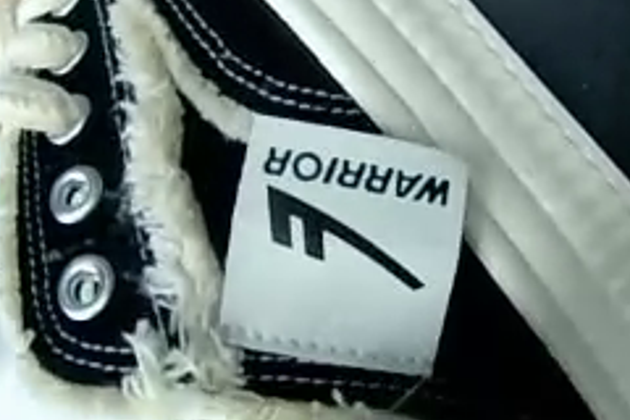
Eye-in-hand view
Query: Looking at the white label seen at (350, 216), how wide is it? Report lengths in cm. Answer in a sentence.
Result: Edge to edge, the white label seen at (350, 216) spans 3.5 centimeters.
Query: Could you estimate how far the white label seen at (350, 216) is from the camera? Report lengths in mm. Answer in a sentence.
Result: Measured from the camera, the white label seen at (350, 216) is 83 millimeters away.
